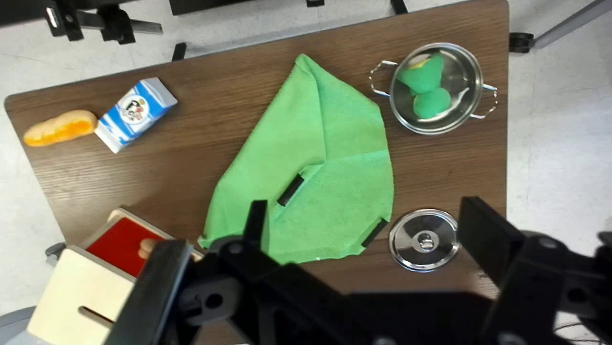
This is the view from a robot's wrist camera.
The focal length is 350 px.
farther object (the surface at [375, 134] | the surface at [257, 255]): The surface at [375, 134].
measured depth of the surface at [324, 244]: 49.7cm.
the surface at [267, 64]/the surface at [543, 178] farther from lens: The surface at [543, 178].
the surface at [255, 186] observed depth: 47.0cm.
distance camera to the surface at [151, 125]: 47.3cm.
